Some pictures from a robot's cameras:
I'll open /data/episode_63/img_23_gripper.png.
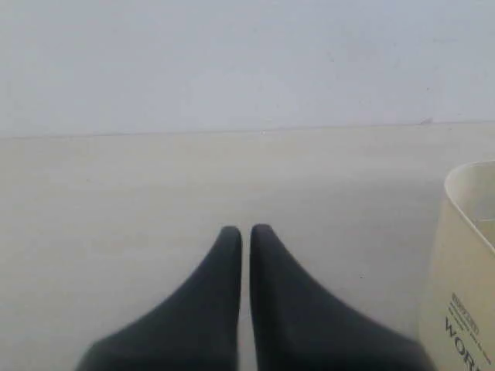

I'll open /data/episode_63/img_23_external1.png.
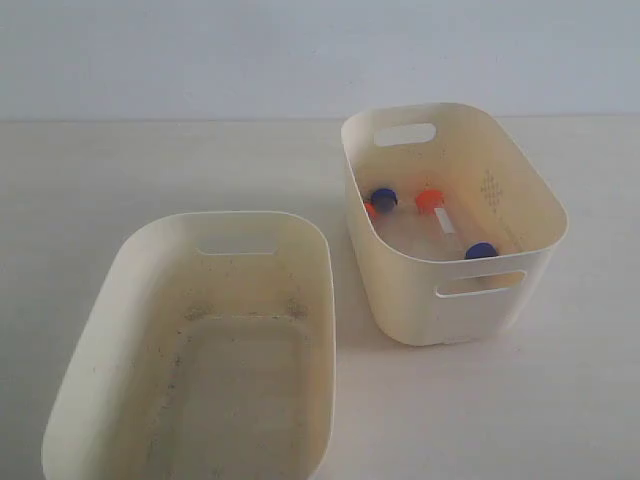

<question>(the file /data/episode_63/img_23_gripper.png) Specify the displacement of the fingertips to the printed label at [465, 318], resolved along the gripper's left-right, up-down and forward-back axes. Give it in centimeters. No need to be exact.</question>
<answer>The move is 13 cm to the right, 10 cm down and 9 cm forward.</answer>
